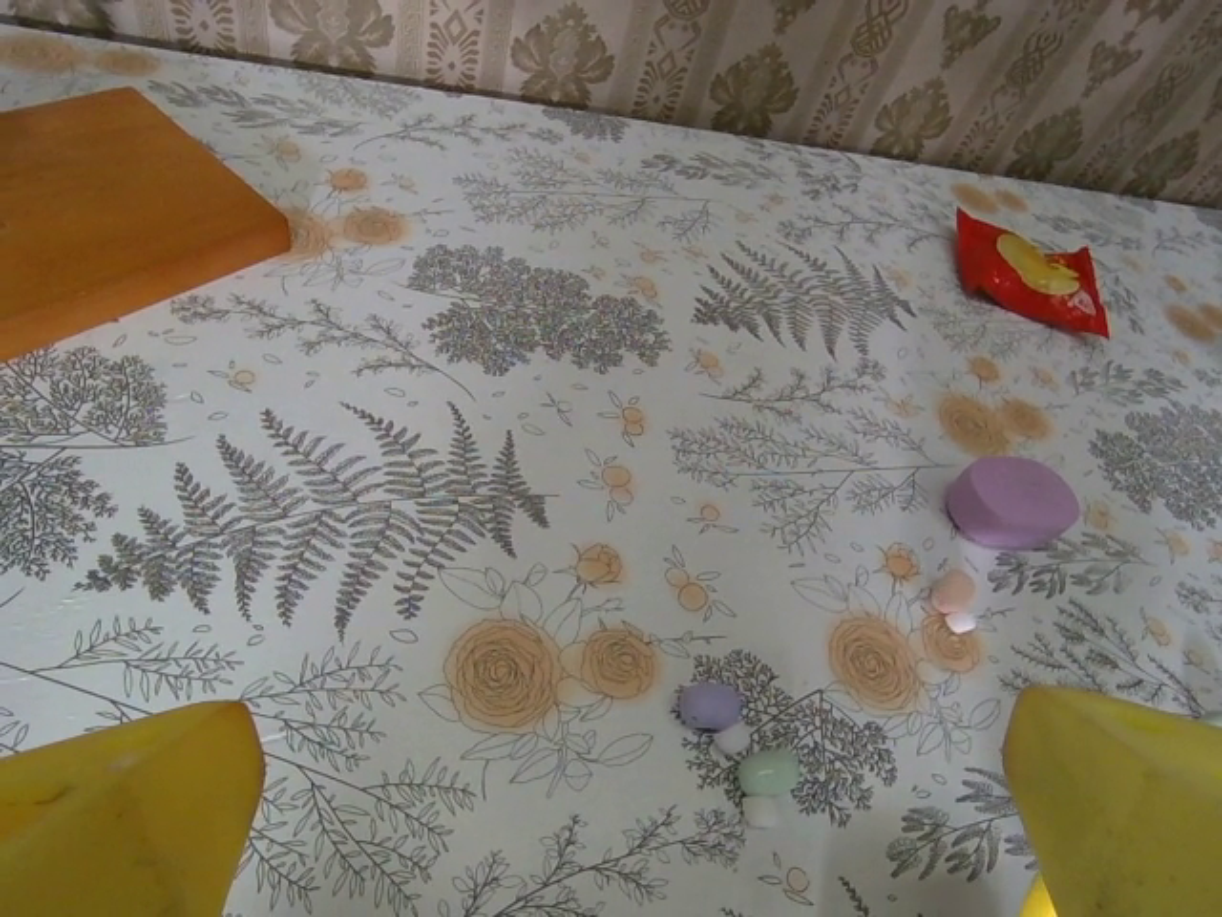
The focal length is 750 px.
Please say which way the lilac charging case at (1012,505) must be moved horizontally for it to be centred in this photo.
left

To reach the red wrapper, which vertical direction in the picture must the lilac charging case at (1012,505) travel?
up

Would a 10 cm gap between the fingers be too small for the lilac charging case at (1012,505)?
no

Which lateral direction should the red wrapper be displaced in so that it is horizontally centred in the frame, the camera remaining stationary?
left

